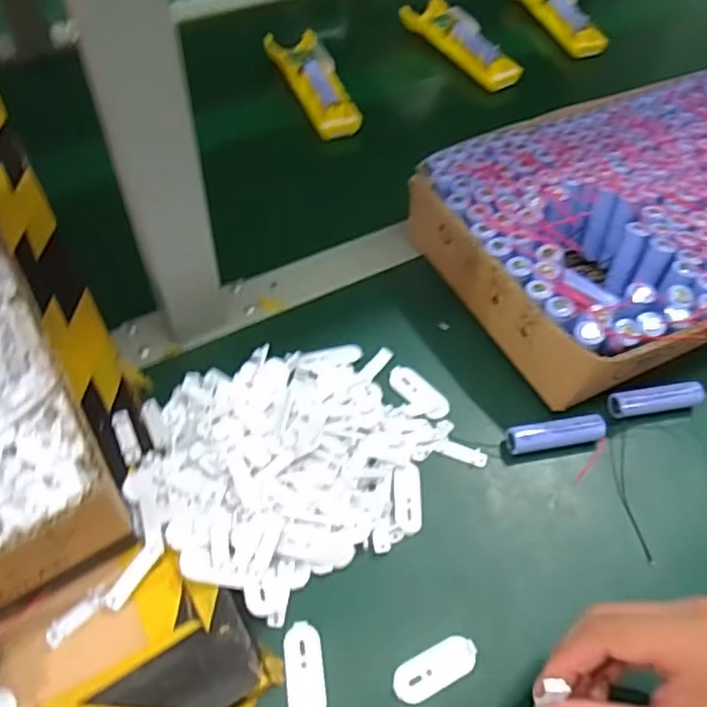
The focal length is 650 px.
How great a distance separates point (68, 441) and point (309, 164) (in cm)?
54.9

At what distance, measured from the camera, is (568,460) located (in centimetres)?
45.0

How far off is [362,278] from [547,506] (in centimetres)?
22.9

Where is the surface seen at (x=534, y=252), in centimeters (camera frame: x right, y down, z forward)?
(12.9, -7.2, 46.3)

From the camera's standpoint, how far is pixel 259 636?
362 mm

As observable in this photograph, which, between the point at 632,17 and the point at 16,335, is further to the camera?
the point at 632,17

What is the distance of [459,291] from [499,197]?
0.077m

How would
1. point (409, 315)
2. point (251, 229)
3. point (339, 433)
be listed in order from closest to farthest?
point (339, 433) < point (409, 315) < point (251, 229)

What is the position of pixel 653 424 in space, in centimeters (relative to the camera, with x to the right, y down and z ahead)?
(21.7, 5.1, 47.3)

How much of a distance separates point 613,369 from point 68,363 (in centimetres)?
36.8

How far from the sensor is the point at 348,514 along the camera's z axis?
396 mm

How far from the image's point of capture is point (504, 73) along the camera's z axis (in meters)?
0.713

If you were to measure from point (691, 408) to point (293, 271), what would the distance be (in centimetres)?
32.2

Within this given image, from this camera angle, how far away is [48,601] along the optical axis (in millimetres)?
352

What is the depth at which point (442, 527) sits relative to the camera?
0.414 m

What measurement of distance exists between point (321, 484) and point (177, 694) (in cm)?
13.4

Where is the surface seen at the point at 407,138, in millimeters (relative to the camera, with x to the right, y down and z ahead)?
(85, -340, 1034)

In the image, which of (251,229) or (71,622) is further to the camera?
(251,229)

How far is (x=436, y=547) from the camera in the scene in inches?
16.03

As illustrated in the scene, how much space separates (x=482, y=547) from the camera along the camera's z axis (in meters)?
0.412

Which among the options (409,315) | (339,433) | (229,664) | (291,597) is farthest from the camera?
(409,315)

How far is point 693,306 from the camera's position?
44.1 centimetres

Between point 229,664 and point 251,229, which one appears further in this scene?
point 251,229
